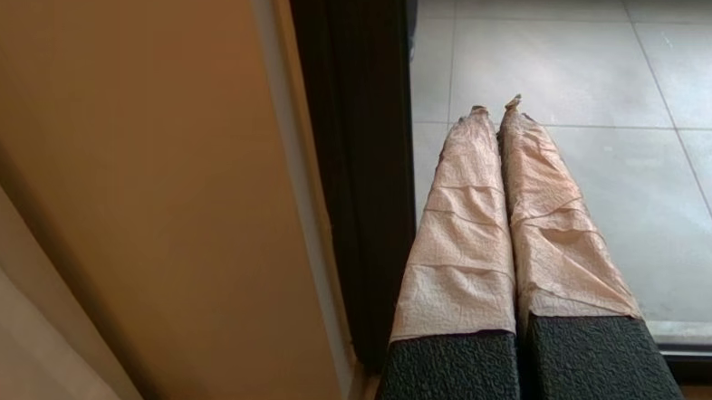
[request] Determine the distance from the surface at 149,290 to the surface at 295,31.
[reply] 15 inches
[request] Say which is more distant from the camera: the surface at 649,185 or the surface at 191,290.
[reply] the surface at 649,185
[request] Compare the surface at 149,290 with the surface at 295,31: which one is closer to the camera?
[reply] the surface at 295,31
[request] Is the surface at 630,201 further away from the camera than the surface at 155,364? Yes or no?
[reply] yes
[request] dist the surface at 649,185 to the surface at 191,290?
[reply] 42 inches
